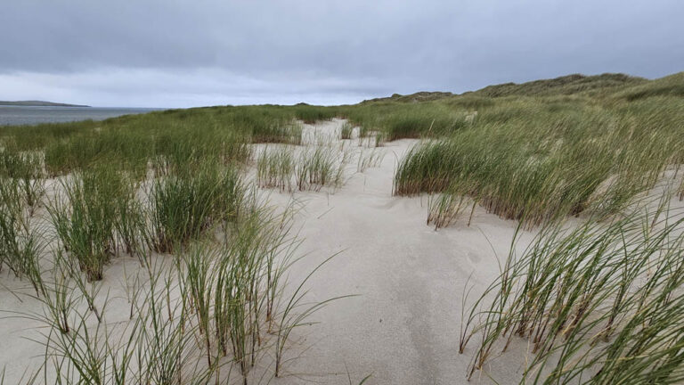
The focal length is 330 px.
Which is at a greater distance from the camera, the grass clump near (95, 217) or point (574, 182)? point (574, 182)
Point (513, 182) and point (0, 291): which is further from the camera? point (513, 182)
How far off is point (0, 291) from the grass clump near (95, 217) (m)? 0.62
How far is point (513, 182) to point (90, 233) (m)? 3.01
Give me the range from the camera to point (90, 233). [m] 2.07
